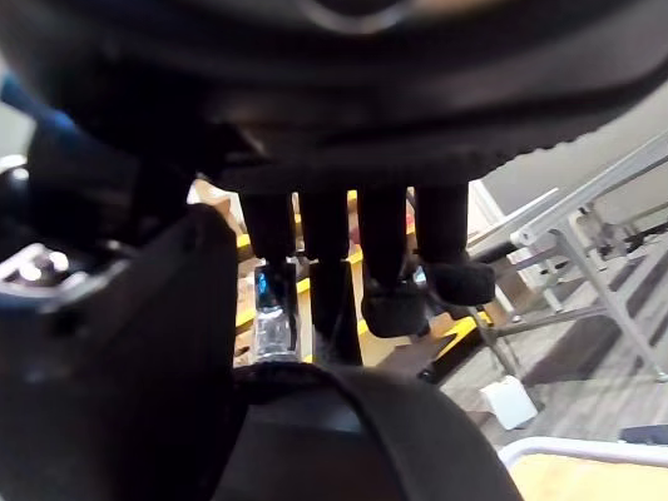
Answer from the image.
camera-to-point (x=281, y=26) distance (cm): 4
depth at point (x=395, y=459) (cm): 6
point (x=87, y=267) z distance from camera (cm): 5
measured depth of point (x=446, y=53) (cm): 5
distance from camera to point (x=345, y=219) (cm): 12
depth of point (x=375, y=406) (cm): 7
point (x=395, y=459) to point (x=340, y=16) dist (cm): 6
measured distance point (x=345, y=219) to point (x=87, y=267) (cm): 8
